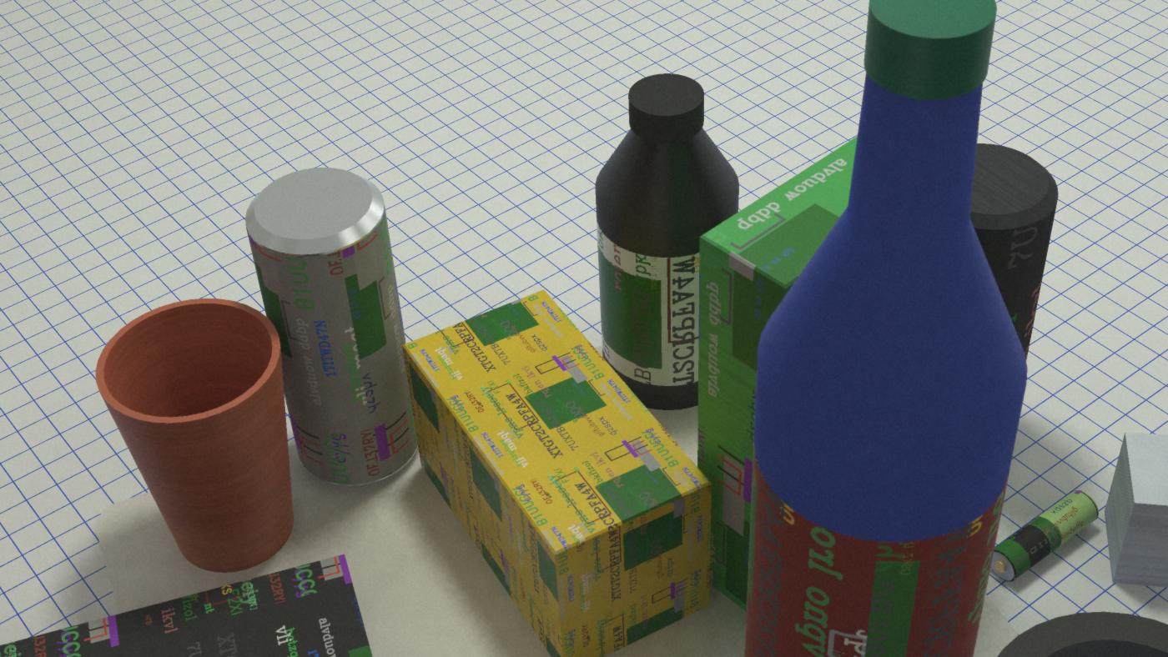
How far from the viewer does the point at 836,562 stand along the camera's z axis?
1.540 feet

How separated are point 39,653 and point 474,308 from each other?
25.9cm

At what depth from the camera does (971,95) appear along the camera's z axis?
1.280 ft

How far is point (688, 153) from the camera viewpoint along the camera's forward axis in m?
0.641

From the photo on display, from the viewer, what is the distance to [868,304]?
0.424 metres

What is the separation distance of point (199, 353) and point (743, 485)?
0.225 metres

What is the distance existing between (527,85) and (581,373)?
32.5 cm

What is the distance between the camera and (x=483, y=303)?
0.774 metres

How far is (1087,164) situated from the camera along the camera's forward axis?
83.7 centimetres

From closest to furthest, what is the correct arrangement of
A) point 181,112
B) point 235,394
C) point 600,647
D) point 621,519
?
point 621,519 → point 600,647 → point 235,394 → point 181,112

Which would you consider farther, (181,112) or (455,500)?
(181,112)

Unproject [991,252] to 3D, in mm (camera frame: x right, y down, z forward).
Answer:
(152, -28, 601)

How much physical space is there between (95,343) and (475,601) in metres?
0.248

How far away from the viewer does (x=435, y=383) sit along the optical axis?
62.8 centimetres

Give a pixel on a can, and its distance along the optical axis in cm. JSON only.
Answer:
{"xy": [335, 322], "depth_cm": 62.1}

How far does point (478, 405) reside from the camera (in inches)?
24.33

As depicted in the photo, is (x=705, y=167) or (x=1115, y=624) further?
(x=705, y=167)

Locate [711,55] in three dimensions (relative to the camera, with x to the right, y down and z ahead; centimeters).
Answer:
(7.3, -15.7, 92.9)

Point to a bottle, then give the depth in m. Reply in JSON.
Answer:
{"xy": [658, 238], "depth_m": 0.649}
